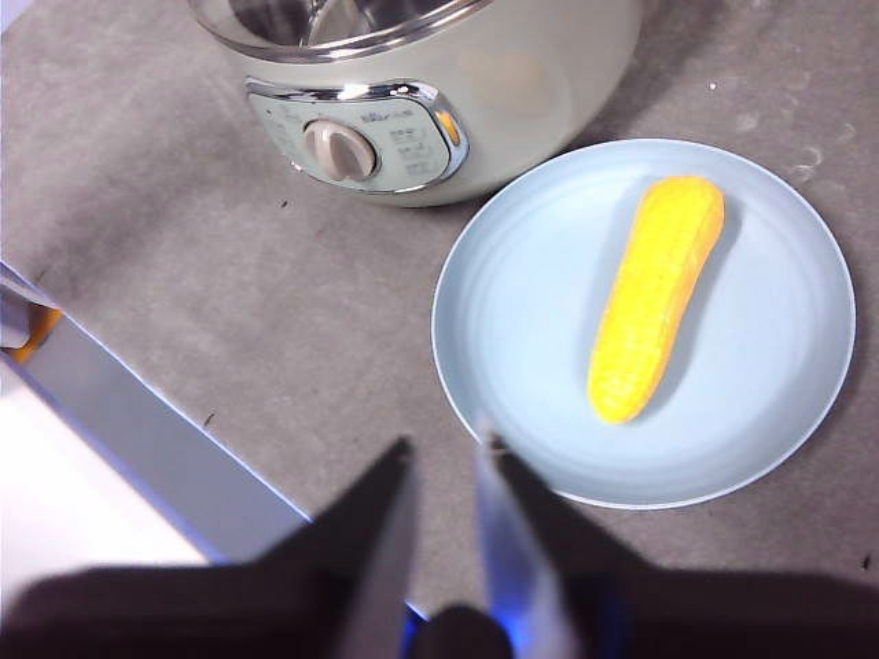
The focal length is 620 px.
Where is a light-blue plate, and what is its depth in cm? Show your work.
Location: (758, 364)
Edge pixels: (481, 211), (813, 430)
Size in the image = √((813 - 481)² + (430 - 211)²) = 398 px
True size ≈ 19.8 cm
Distance = focal length × true size / size in the image = 620 × 19.8 / 398 = 30.8 cm
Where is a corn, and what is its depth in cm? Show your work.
Location: (679, 220)
Edge pixels: (600, 417), (696, 178)
Size in the image = √((696 - 600)² + (417 - 178)²) = 258 px
True size ≈ 12.9 cm
Distance = focal length × true size / size in the image = 620 × 12.9 / 258 = 31.0 cm
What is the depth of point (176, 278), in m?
0.44
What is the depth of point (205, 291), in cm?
42.5
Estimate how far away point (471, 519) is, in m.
0.31
